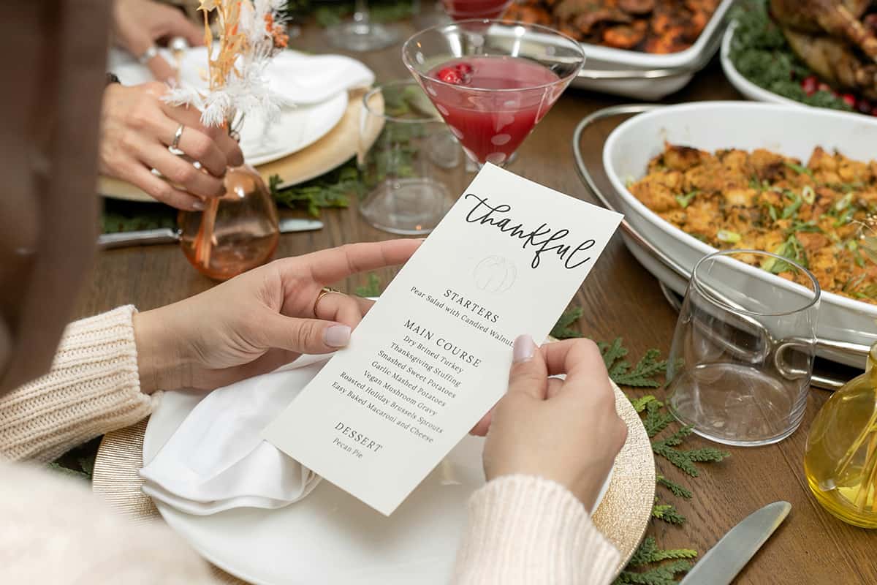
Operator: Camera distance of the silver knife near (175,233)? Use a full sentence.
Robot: The estimated depth of the silver knife near (175,233) from the camera is 97.8 centimetres.
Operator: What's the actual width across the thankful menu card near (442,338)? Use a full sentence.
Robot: A gripper closing on the thankful menu card near (442,338) needs an opening of about 9.3 centimetres.
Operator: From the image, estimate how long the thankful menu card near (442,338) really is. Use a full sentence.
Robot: Lengthwise, the thankful menu card near (442,338) comes in at around 21.8 centimetres.
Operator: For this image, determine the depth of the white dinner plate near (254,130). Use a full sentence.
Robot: The depth of the white dinner plate near (254,130) is 106.3 centimetres.
